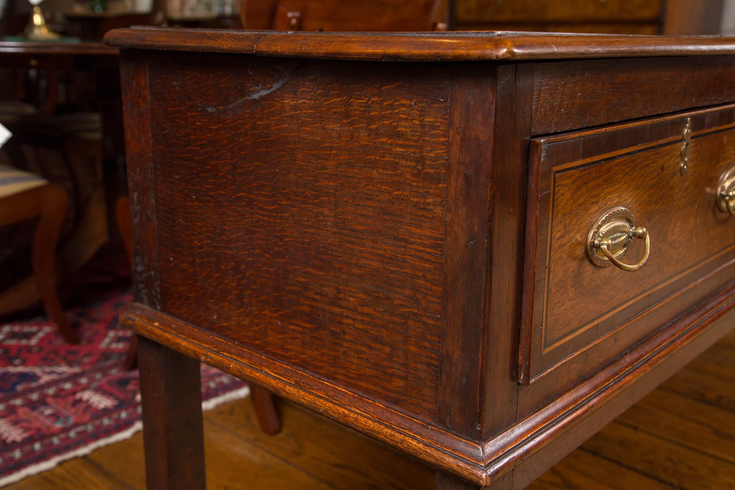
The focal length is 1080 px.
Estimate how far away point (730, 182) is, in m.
1.161
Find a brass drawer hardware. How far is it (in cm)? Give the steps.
Location: (615, 239)
Endpoints: (598, 266), (632, 212)
Apparent size = sqrt((632 - 598)^2 + (266 - 212)^2) = 64 px
True size: about 5.6 cm
Depth = focal length * true size / apparent size = 1080 * 5.6 / 64 = 94.5 cm
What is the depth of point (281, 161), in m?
0.971
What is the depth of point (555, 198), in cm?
87.1
